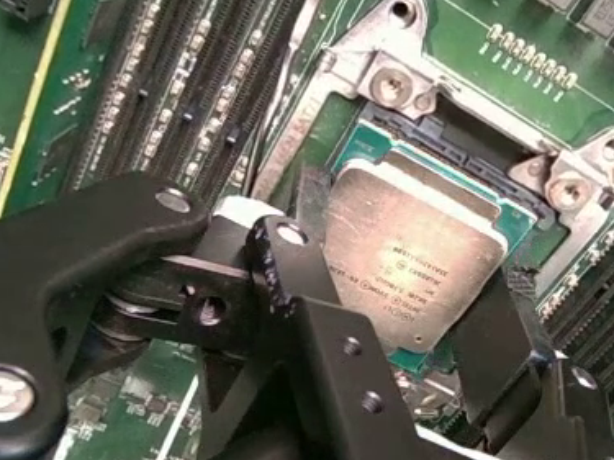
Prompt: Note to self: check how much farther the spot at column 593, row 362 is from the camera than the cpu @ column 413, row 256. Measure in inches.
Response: 0.9 inches.

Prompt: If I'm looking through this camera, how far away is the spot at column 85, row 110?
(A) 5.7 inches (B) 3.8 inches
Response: A

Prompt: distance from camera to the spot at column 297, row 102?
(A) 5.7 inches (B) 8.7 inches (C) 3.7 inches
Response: A

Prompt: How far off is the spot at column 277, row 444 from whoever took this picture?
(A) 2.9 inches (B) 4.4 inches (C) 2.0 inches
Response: A

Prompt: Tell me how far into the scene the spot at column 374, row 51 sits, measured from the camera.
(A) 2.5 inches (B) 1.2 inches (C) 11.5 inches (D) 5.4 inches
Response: D

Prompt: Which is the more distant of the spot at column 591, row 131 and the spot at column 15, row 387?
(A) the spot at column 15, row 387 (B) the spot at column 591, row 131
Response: B

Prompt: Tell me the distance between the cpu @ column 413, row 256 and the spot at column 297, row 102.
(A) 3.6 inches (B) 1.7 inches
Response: B

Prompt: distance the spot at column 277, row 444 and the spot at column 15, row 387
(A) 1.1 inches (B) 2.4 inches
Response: A

